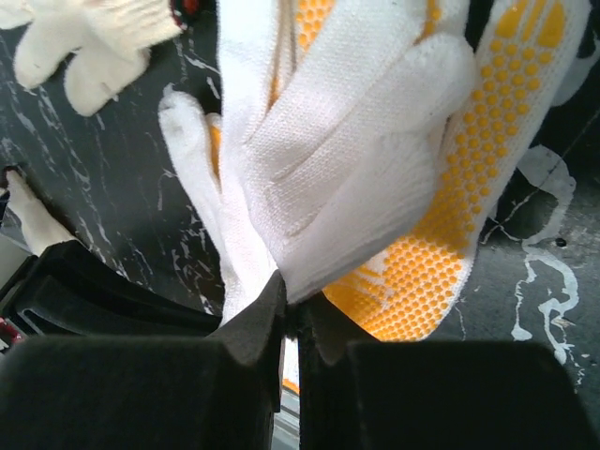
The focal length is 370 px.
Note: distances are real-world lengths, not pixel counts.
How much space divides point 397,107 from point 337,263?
0.172 ft

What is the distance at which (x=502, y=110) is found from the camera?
0.364 ft

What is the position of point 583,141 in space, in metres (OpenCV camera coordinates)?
(0.084, -0.026, 0.108)

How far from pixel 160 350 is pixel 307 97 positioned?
0.371 feet

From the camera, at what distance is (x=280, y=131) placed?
0.138m

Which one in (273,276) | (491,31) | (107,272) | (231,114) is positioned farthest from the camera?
(107,272)

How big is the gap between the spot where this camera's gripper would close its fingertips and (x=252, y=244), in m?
0.035

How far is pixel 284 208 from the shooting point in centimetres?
13.9

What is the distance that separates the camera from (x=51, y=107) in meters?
0.286

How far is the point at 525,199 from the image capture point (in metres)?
0.125

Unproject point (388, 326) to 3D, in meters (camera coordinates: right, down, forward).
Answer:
(0.042, 0.047, 0.175)

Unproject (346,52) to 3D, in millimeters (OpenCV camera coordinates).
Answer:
(15, -57, 118)

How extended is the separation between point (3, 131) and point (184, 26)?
0.331 metres

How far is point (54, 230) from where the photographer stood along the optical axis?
384 millimetres

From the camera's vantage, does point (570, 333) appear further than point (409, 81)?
Yes

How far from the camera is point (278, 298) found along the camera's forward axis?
0.107 metres

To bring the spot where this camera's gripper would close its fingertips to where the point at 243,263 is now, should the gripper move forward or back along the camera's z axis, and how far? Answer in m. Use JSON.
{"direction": "forward", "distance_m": 0.037}

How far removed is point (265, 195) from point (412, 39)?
73 mm

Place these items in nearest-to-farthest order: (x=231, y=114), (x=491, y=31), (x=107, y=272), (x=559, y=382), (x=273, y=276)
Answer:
1. (x=559, y=382)
2. (x=491, y=31)
3. (x=273, y=276)
4. (x=231, y=114)
5. (x=107, y=272)

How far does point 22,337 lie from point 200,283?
118 millimetres

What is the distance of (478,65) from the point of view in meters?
0.109

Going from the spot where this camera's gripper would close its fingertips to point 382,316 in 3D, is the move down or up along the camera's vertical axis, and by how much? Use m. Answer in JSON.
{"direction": "down", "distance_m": 0.022}

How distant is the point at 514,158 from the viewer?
0.377ft

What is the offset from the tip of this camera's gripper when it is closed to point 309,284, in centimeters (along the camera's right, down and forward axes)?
(0.5, -0.2, -3.2)

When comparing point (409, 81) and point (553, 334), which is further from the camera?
point (553, 334)

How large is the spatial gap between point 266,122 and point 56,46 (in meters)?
0.186
